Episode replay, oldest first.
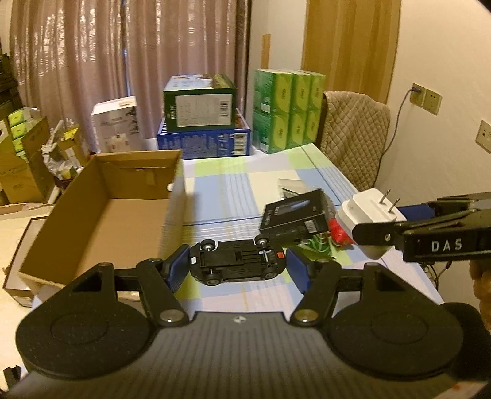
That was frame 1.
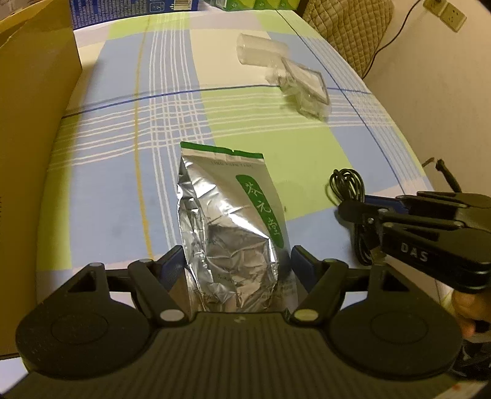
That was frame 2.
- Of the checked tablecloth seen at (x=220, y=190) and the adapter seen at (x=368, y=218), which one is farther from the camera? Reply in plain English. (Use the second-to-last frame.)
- My answer is the checked tablecloth.
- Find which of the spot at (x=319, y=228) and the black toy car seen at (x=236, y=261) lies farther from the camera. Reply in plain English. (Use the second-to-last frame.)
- I'd go with the spot at (x=319, y=228).
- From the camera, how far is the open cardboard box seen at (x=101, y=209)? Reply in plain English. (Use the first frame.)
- 18.5 inches.
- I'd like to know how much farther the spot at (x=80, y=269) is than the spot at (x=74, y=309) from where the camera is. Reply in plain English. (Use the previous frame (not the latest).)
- That's about 11.5 inches.
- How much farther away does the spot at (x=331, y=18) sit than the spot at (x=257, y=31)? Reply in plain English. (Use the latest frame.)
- Something like 6.8 inches.
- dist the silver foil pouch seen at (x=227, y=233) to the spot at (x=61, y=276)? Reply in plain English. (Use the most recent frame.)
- Close to 5.6 inches.
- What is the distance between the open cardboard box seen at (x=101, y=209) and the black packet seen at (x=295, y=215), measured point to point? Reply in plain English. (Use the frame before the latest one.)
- Around 16.9 inches.
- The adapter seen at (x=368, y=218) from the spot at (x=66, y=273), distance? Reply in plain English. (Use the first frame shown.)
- That's roughly 17.9 inches.
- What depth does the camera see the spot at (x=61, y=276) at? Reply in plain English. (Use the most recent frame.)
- That's 5.3 inches.
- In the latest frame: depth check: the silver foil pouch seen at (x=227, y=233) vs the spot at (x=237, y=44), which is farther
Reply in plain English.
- The spot at (x=237, y=44) sits farther back.
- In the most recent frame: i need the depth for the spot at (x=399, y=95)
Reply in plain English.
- It's roughly 26.2 inches from the lens.
